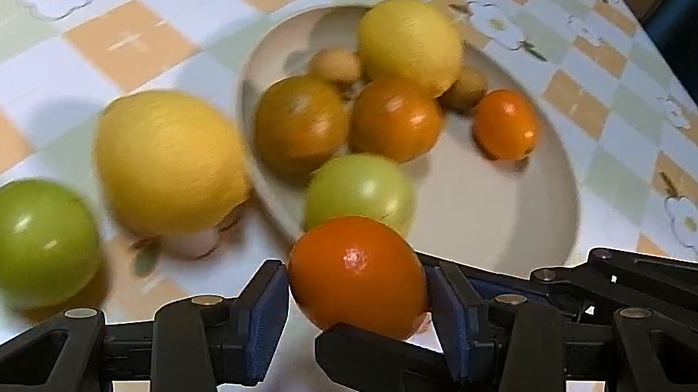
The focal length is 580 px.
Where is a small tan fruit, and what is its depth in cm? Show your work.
Pixel: (470, 87)
Endpoints: (452, 111), (479, 72)
Apparent span = sqrt((479 - 452)^2 + (111 - 72)^2) = 47 px
Physical span: about 2.8 cm
Depth = focal length * physical span / apparent span = 580 * 2.8 / 47 = 34.6 cm
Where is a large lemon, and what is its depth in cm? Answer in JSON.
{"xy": [167, 156], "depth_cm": 19.6}
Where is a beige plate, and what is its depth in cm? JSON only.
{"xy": [508, 218], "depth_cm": 30.7}
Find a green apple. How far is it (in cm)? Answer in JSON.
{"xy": [39, 238], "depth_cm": 16.5}
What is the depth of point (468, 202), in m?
0.304
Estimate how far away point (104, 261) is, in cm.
20.9
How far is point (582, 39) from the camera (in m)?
0.497
